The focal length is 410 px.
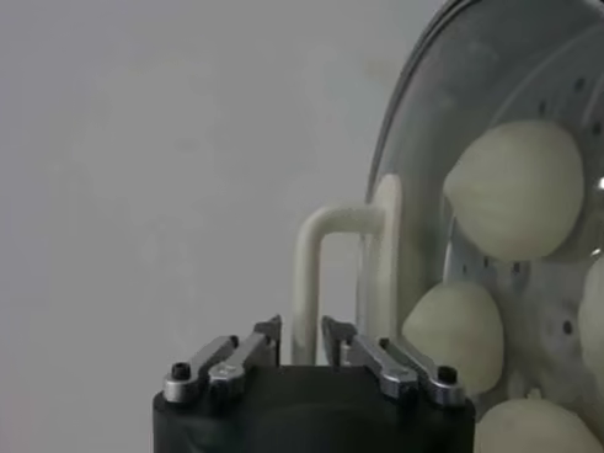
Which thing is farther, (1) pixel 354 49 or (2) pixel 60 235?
(1) pixel 354 49

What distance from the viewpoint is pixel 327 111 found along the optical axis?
59.0 centimetres

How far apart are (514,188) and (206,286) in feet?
1.31

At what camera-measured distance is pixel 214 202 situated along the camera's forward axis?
544 millimetres

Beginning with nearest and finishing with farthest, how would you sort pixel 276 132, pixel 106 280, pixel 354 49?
1. pixel 106 280
2. pixel 276 132
3. pixel 354 49

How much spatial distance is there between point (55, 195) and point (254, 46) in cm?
35.2

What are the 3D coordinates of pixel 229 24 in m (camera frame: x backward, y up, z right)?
(-0.611, 0.305, -0.110)

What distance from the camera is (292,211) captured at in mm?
550

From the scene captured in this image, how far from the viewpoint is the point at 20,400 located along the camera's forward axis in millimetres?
470

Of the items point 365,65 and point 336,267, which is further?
point 365,65

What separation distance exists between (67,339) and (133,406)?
0.12m

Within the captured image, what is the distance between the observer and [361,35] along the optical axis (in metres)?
0.63

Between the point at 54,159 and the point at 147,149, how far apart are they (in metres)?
0.12

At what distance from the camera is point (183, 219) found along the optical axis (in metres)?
0.54

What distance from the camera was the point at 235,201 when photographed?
0.55m

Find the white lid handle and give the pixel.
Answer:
(316, 246)

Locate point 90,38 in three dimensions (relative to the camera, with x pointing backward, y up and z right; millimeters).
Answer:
(-584, 275, -311)

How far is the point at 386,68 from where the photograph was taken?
61.9 centimetres
